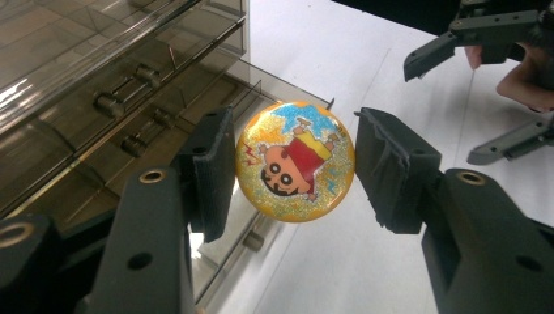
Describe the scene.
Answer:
A black gripper holds a round, glittery badge with a cartoon character on it above a white surface. To the left is a see-through, brownish set of drawers, with one drawer open. Another black gripper and part of a hand are visible at the upper right.
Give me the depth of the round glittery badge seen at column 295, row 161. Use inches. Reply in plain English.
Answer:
The depth is 3.6 inches.
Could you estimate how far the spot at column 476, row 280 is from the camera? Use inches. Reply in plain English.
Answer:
Somewhere near 2.1 inches.
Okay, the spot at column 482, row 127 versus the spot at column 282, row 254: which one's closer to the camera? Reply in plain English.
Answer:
The spot at column 282, row 254.
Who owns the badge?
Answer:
The photo can't show who owns the badge.
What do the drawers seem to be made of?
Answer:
Clear, tinted plastic
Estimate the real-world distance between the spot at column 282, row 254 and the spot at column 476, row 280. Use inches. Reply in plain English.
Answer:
Straight line: 5.7 inches.
